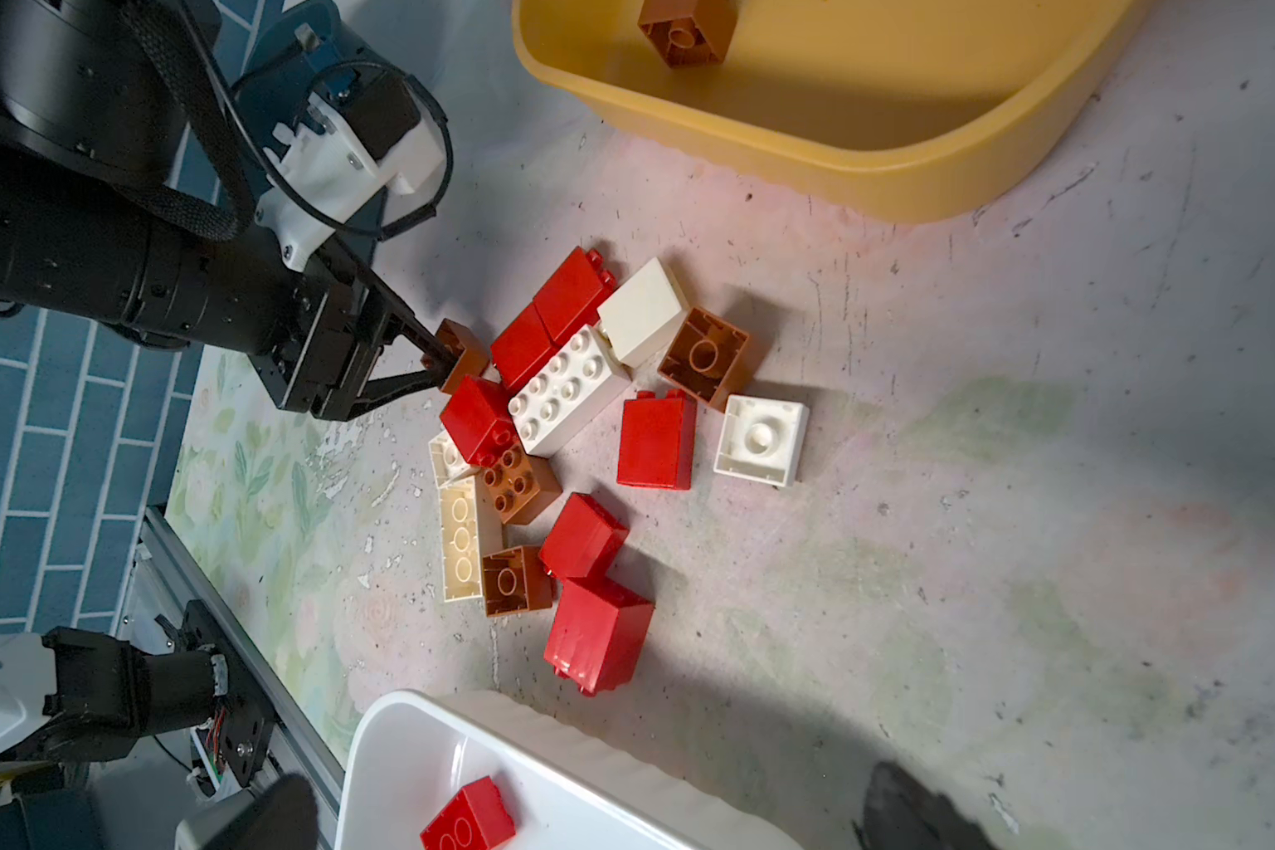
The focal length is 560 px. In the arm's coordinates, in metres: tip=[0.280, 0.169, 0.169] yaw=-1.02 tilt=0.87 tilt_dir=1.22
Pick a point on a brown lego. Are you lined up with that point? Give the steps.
Brown lego: pixel (685, 20)
Going straight down, the gripper lands at: (815, 669)
Error right in the picture ≈ -0.029 m
Error up in the picture ≈ 0.266 m
Picture right, in the arm's axes = (cos(yaw), sin(yaw)) = (cos(-1.02), sin(-1.02)) = (0.523, -0.852)
Picture up, in the arm's axes = (-sin(yaw), cos(yaw)) = (0.852, 0.523)
Move = error right × picture right + error up × picture up = -0.029 × (0.523, -0.852) + 0.266 × (0.852, 0.523) = (0.211, 0.164) m
Target = tip + move = (0.280, 0.169) + (0.211, 0.164) = (0.491, 0.333) m
Length of the move = √(0.211² + 0.164²) = 0.267 m
Lined up (within 0.02 m)? 0.267 ≥ 0.02, so no
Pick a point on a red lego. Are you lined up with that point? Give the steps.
Red lego: pixel (469, 829)
Going straight down, the gripper lands at: (815, 669)
Error right in the picture ≈ -0.172 m
Error up in the picture ≈ -0.088 m
Picture right, in the arm's axes = (cos(yaw), sin(yaw)) = (cos(-1.02), sin(-1.02)) = (0.523, -0.852)
Picture up, in the arm's axes = (-sin(yaw), cos(yaw)) = (0.852, 0.523)
Move = error right × picture right + error up × picture up = -0.172 × (0.523, -0.852) + (-0.088) × (0.852, 0.523) = (-0.165, 0.101) m
Target = tip + move = (0.280, 0.169) + (-0.165, 0.101) = (0.115, 0.270) m
Length of the move = √((-0.165)² + 0.101²) = 0.193 m
Lined up (within 0.02 m)? 0.193 ≥ 0.02, so no
